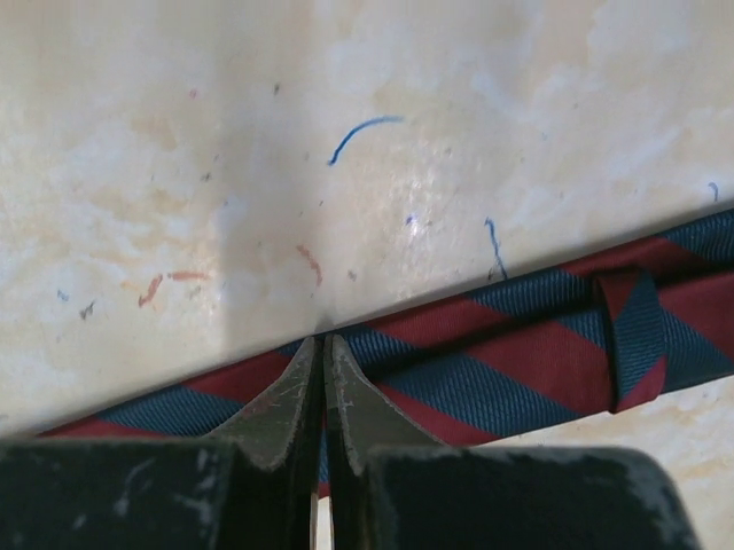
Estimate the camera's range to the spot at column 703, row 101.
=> Maybe 14.1 centimetres.
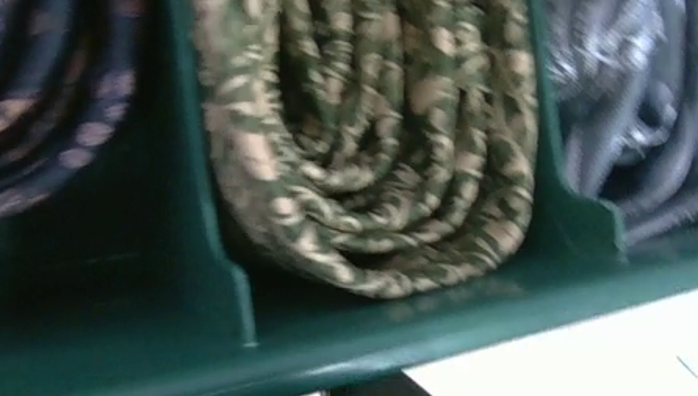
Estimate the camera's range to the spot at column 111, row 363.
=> Maybe 8.9 centimetres.
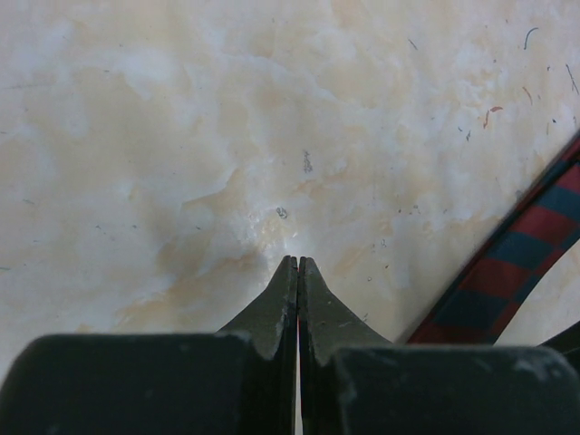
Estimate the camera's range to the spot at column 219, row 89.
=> Maybe 15.7 centimetres.
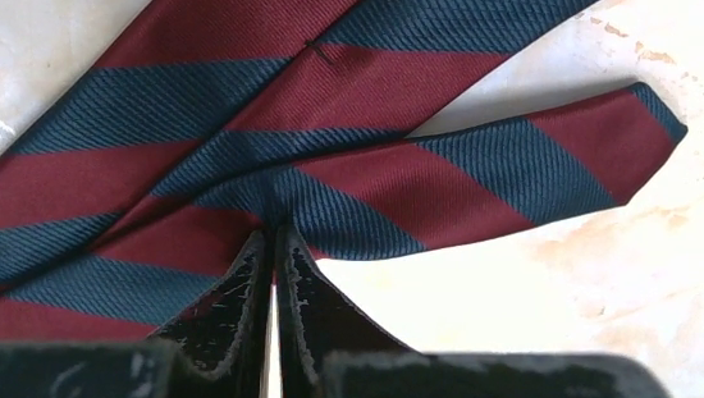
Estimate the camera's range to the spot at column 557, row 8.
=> Maybe 13.1 centimetres.
